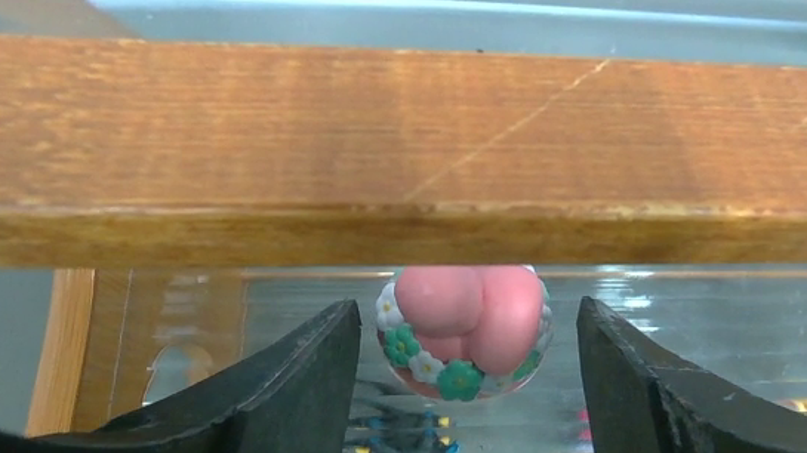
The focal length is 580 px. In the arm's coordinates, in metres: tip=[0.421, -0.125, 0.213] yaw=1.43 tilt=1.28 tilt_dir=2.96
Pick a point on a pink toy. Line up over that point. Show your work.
Pink toy: pixel (462, 329)
Spot straight below the gripper: (465, 315)
Gap right in the image ≈ -0.004 m
Gap up in the image ≈ -0.010 m
Image right, in the arm's axes = (cos(yaw), sin(yaw)) = (cos(1.43), sin(1.43)) = (0.140, 0.990)
Image up, in the arm's axes = (-sin(yaw), cos(yaw)) = (-0.990, 0.140)
Move = gap right × image right + gap up × image up = -0.004 × (0.140, 0.990) + (-0.010) × (-0.990, 0.140) = (0.009, -0.005) m
Goal = tip + move = (0.421, -0.125) + (0.009, -0.005) = (0.430, -0.130) m
Length of the move = √(0.009² + (-0.005)²) = 0.010 m
Lined up already (within 0.02 m)? 0.010 < 0.02, so yes
